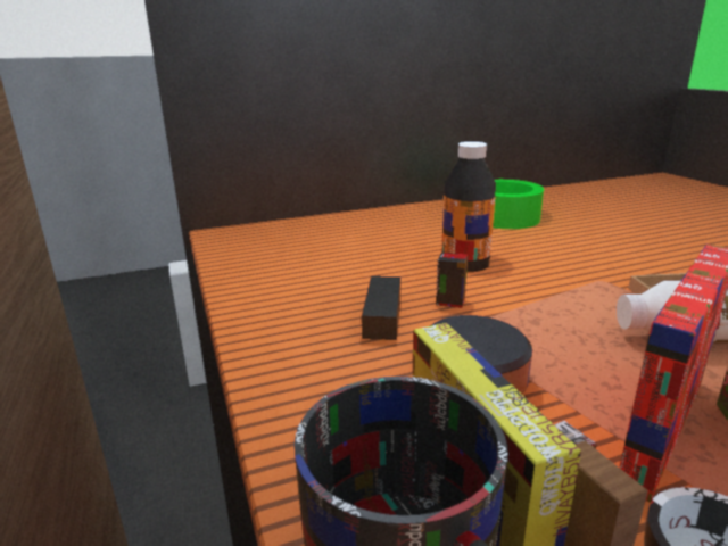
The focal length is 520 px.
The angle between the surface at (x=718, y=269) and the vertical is 90 degrees.
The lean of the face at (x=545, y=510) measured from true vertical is 0 degrees.
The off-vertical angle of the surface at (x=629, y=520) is 0 degrees.
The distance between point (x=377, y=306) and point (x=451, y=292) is 8.8 cm.
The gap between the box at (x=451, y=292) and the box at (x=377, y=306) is 3.6 cm.
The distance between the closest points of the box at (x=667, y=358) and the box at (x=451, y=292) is 18.9 cm.
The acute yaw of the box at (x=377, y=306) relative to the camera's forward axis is 7 degrees.
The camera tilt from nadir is 67 degrees.
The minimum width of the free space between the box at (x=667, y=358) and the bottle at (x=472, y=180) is 24.2 cm.
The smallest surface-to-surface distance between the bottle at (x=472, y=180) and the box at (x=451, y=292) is 7.2 cm.
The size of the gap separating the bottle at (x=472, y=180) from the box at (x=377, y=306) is 9.8 cm.
